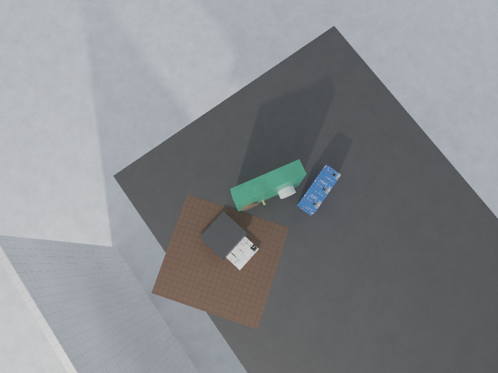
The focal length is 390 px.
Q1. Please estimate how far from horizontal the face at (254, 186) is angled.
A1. Around 0°

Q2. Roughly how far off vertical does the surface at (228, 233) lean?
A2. Around 78°

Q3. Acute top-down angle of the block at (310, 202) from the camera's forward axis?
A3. Around 34°

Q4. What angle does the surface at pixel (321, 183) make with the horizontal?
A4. Around 0°

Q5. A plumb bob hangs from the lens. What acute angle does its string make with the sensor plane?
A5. Around 79°

